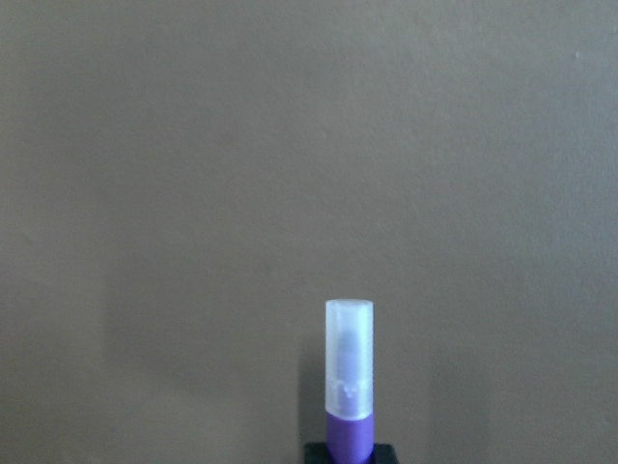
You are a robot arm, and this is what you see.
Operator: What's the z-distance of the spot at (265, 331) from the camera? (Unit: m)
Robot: Roughly 0.187 m from the viewpoint.
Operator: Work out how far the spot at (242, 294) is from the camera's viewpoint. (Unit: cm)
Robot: I'd say 18.8 cm.
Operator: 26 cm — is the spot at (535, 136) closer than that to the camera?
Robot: yep
